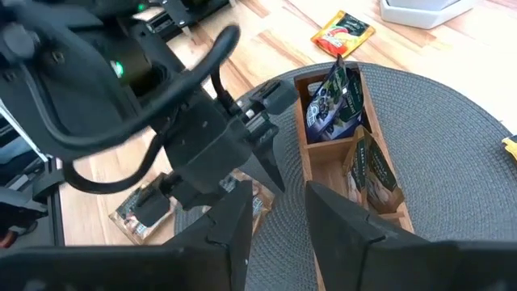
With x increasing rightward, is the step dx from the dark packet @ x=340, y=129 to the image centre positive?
no
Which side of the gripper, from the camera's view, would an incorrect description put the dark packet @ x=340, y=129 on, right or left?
left
